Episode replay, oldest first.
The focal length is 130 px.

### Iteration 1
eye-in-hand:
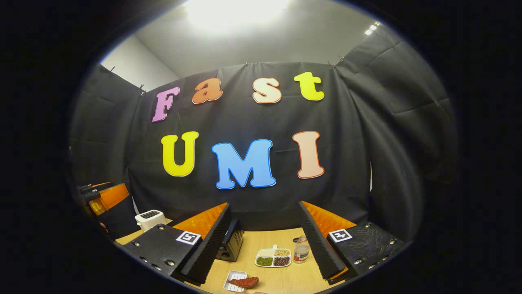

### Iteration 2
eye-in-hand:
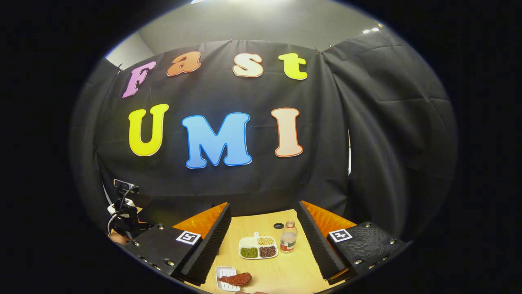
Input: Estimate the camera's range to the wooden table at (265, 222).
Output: 0.586 m
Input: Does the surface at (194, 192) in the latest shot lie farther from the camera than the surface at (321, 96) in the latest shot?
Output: no
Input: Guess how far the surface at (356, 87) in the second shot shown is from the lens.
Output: 0.569 m
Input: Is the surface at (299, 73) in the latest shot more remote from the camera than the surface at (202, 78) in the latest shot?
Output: yes
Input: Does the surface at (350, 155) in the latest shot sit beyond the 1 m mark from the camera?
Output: no
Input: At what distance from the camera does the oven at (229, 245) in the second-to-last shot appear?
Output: 0.369 m
